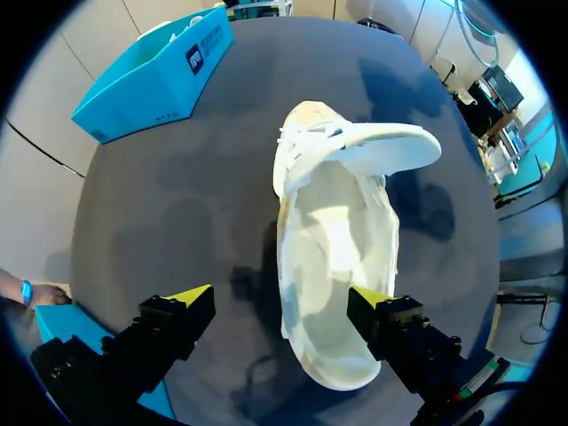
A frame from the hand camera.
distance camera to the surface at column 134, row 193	0.241 metres
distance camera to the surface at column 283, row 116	0.258 metres
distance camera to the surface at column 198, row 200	0.231 metres
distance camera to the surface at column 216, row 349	0.183 metres
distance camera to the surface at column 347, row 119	0.253 metres
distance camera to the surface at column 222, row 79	0.295 metres
